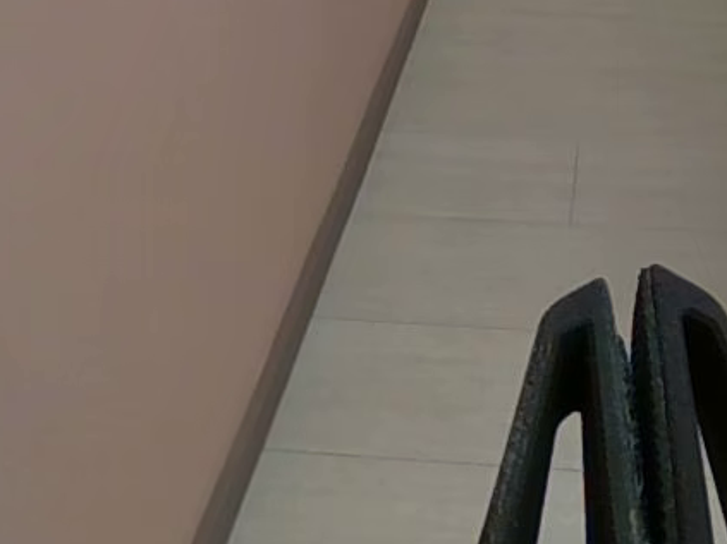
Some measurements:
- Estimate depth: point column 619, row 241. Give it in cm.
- It's roughly 124.6 centimeters from the lens.
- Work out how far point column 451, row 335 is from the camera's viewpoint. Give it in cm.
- Roughly 114.1 centimeters from the viewpoint.
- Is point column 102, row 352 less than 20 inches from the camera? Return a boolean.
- False
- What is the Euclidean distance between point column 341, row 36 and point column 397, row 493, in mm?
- ~563 millimeters
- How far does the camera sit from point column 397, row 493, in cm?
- Roughly 97.0 centimeters.
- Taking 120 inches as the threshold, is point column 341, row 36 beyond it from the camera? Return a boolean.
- False
